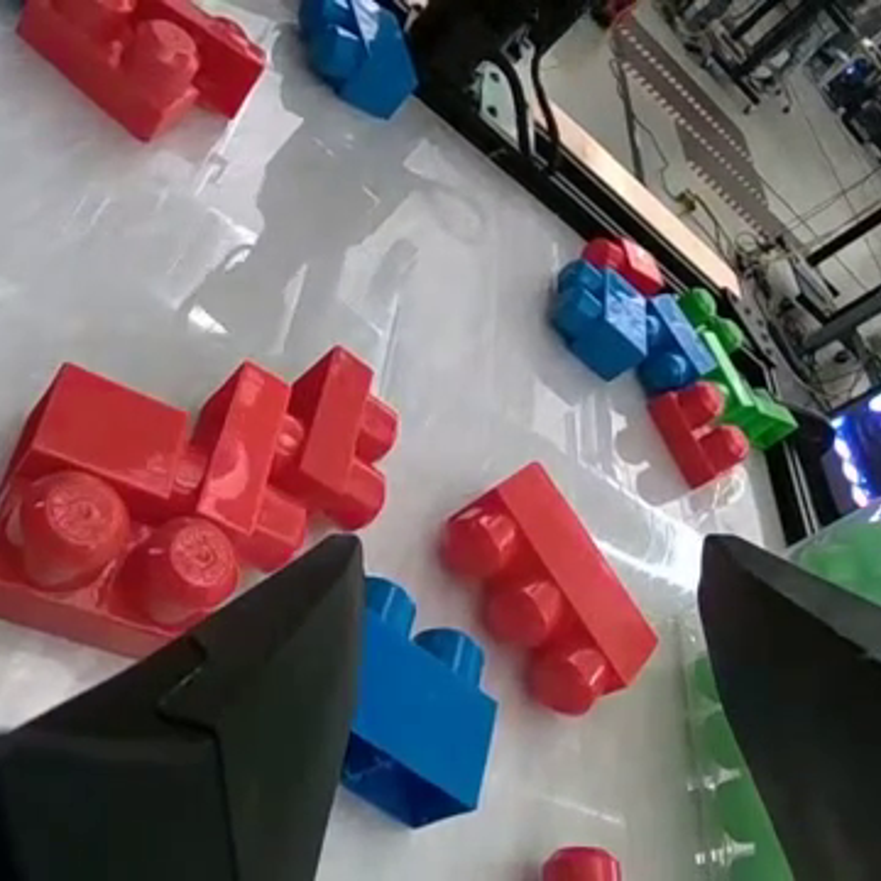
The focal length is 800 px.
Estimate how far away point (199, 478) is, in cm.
23.4
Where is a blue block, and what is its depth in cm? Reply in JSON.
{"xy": [409, 698], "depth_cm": 24.1}
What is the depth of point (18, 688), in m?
0.202
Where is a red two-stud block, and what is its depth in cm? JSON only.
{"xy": [539, 583], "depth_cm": 31.7}
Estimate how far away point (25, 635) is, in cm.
21.0
